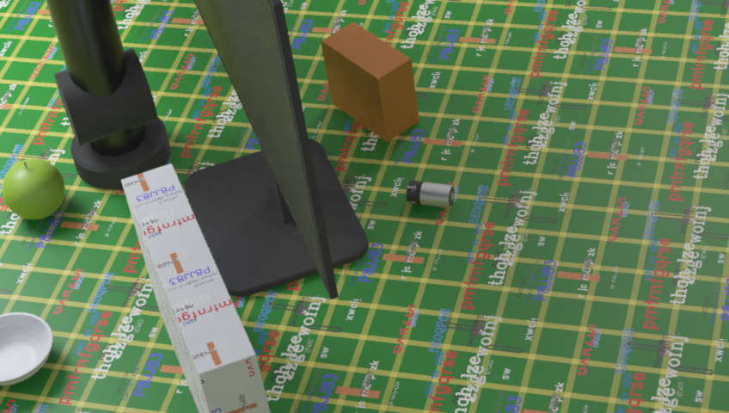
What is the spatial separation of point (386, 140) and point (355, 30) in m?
0.137

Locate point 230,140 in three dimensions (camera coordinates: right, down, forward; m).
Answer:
(-0.162, -0.080, 2.106)

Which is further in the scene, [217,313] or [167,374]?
[167,374]

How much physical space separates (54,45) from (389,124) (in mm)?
511

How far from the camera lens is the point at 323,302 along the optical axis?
6.198ft

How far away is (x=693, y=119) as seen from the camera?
80.02 inches

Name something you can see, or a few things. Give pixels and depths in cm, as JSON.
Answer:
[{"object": "monitor", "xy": [247, 183], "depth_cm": 203.0}, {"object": "box", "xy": [193, 298], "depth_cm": 163.3}]

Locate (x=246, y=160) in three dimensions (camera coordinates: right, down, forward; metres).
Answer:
(-0.140, -0.054, 2.061)

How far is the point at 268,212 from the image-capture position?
6.527 feet

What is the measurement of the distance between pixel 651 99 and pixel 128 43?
68.6 cm

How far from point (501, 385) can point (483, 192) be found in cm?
29.0

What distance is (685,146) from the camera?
2000 mm

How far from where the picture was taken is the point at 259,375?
1590mm

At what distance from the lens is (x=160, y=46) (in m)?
2.263

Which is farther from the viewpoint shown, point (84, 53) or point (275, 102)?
point (84, 53)

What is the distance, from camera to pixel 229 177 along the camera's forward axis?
2.042 m

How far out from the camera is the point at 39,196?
2002mm
